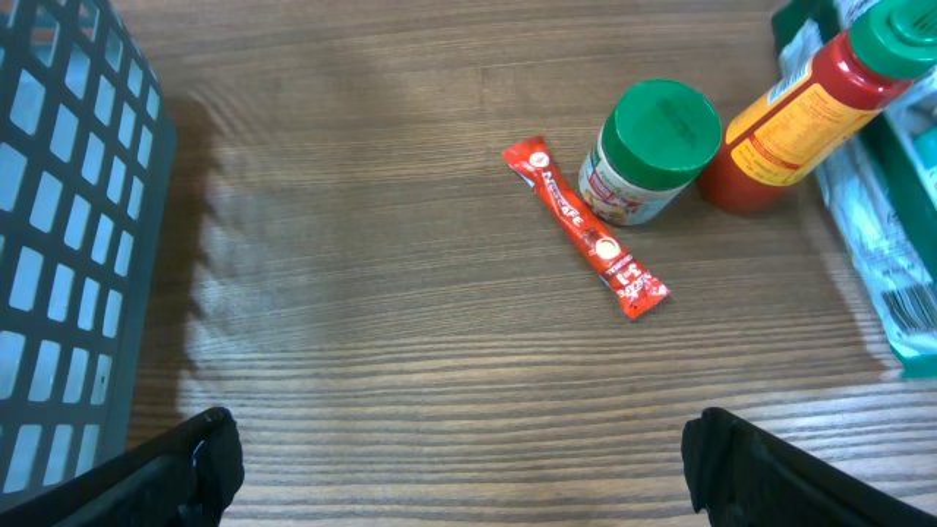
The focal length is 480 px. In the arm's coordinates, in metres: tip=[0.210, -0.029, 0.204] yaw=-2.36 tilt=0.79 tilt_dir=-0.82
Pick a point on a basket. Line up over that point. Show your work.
Basket: at (85, 125)
Spot straight below the gripper: (455, 430)
Offset right in the image ≈ -0.194 m
Offset up in the image ≈ 0.146 m
Image right, in the arm's axes = (cos(yaw), sin(yaw)) = (cos(-2.36), sin(-2.36)) = (-0.710, -0.704)
Image up, in the arm's axes = (-sin(yaw), cos(yaw)) = (0.704, -0.710)
Move = offset right × image right + offset up × image up = -0.194 × (-0.710, -0.704) + 0.146 × (0.704, -0.710) = (0.241, 0.033) m
Target = tip + move = (0.210, -0.029) + (0.241, 0.033) = (0.451, 0.004) m
Distance to move = √(0.241² + 0.033²) = 0.243 m
Already lined up (within 0.02 m)? 0.243 ≥ 0.02, so no
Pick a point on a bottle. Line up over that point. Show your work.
Bottle: at (860, 72)
Spot straight below the gripper: (455, 430)
Offset right in the image ≈ 0.198 m
Offset up in the image ≈ 0.171 m
Image right, in the arm's axes = (cos(yaw), sin(yaw)) = (cos(-2.36), sin(-2.36)) = (-0.710, -0.704)
Image up, in the arm's axes = (-sin(yaw), cos(yaw)) = (0.704, -0.710)
Move = offset right × image right + offset up × image up = 0.198 × (-0.710, -0.704) + 0.171 × (0.704, -0.710) = (-0.020, -0.261) m
Target = tip + move = (0.210, -0.029) + (-0.020, -0.261) = (0.190, -0.290) m
Distance to move = √((-0.020)² + (-0.261)²) = 0.262 m
Already lined up (within 0.02 m)? 0.262 ≥ 0.02, so no
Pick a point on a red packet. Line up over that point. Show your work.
Red packet: at (639, 287)
Spot straight below the gripper: (455, 430)
Offset right in the image ≈ 0.123 m
Offset up in the image ≈ 0.093 m
Image right, in the arm's axes = (cos(yaw), sin(yaw)) = (cos(-2.36), sin(-2.36)) = (-0.710, -0.704)
Image up, in the arm's axes = (-sin(yaw), cos(yaw)) = (0.704, -0.710)
Move = offset right × image right + offset up × image up = 0.123 × (-0.710, -0.704) + 0.093 × (0.704, -0.710) = (-0.022, -0.153) m
Target = tip + move = (0.210, -0.029) + (-0.022, -0.153) = (0.188, -0.182) m
Distance to move = √((-0.022)² + (-0.153)²) = 0.155 m
Already lined up (within 0.02 m)? 0.155 ≥ 0.02, so no
